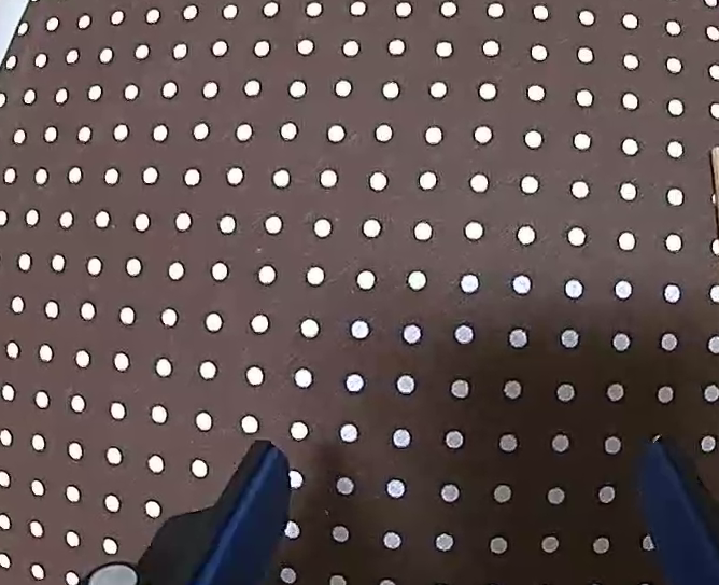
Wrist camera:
(1) Estimate the true distance between the dotted desk seen at (352,100) and the spot at (474,365).
Solution: Approx. 2.7 in
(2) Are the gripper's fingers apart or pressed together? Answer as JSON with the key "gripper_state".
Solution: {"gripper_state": "apart"}
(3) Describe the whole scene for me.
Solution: The view looks down on a brown surface patterned with rows of white dots. Two dark blue gripper fingers reach in from the bottom, with nothing held between them, and a dark shadow falls across the lower right. A small part of a light brown object shows at the right edge.
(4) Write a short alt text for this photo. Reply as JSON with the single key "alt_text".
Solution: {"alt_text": "Two dark blue gripper fingers over a brown surface covered in white dots, with a shadow between them"}
